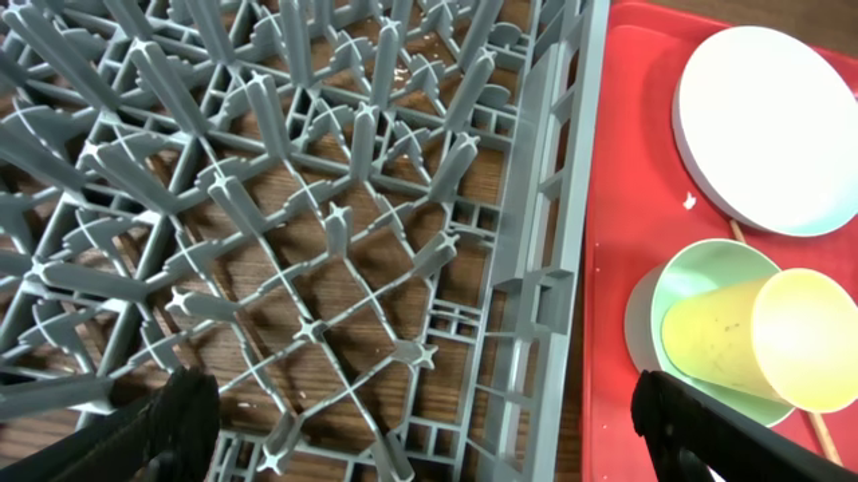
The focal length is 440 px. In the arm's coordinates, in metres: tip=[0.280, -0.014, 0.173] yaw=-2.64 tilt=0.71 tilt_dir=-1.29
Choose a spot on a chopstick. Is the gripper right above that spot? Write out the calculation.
Chopstick: pixel (823, 435)
Where the gripper would land: (375, 365)
Gap right in the image ≈ 0.331 m
Gap up in the image ≈ -0.052 m
Image right, in the arm's axes = (cos(yaw), sin(yaw)) = (cos(-2.64), sin(-2.64)) = (-0.877, -0.481)
Image up, in the arm's axes = (-sin(yaw), cos(yaw)) = (0.481, -0.877)
Move = gap right * image right + gap up * image up = 0.331 * (-0.877, -0.481) + (-0.052) * (0.481, -0.877) = (-0.315, -0.114) m
Goal = tip + move = (0.280, -0.014) + (-0.315, -0.114) = (-0.035, -0.128) m
Length of the move = sqrt((-0.315)^2 + (-0.114)^2) = 0.335 m
Lined up (within 0.02 m)? 0.335 >= 0.02, so no
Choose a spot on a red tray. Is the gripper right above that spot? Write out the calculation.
Red tray: pixel (641, 225)
Where the gripper would land: (375, 365)
Gap right in the image ≈ 0.199 m
Gap up in the image ≈ 0.102 m
Image right, in the arm's axes = (cos(yaw), sin(yaw)) = (cos(-2.64), sin(-2.64)) = (-0.877, -0.481)
Image up, in the arm's axes = (-sin(yaw), cos(yaw)) = (0.481, -0.877)
Move = gap right * image right + gap up * image up = 0.199 * (-0.877, -0.481) + 0.102 * (0.481, -0.877) = (-0.125, -0.185) m
Goal = tip + move = (0.280, -0.014) + (-0.125, -0.185) = (0.155, -0.199) m
Length of the move = sqrt((-0.125)^2 + (-0.185)^2) = 0.223 m
Lined up (within 0.02 m)? 0.223 >= 0.02, so no
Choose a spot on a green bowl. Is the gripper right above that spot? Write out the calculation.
Green bowl: pixel (716, 263)
Where the gripper would land: (375, 365)
Gap right in the image ≈ 0.231 m
Gap up in the image ≈ 0.068 m
Image right, in the arm's axes = (cos(yaw), sin(yaw)) = (cos(-2.64), sin(-2.64)) = (-0.877, -0.481)
Image up, in the arm's axes = (-sin(yaw), cos(yaw)) = (0.481, -0.877)
Move = gap right * image right + gap up * image up = 0.231 * (-0.877, -0.481) + 0.068 * (0.481, -0.877) = (-0.170, -0.171) m
Goal = tip + move = (0.280, -0.014) + (-0.170, -0.171) = (0.110, -0.185) m
Length of the move = sqrt((-0.170)^2 + (-0.171)^2) = 0.241 m
Lined up (within 0.02 m)? 0.241 >= 0.02, so no
